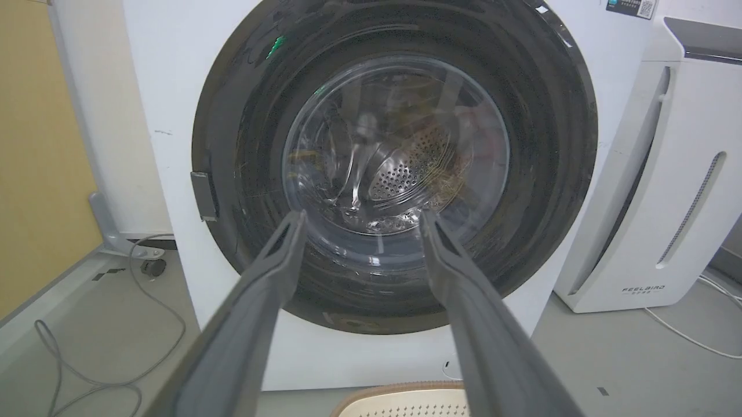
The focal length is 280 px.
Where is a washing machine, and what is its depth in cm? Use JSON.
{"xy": [362, 112], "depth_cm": 36.2}
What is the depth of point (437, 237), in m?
0.085
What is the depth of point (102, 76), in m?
0.731
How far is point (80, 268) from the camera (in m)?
0.837
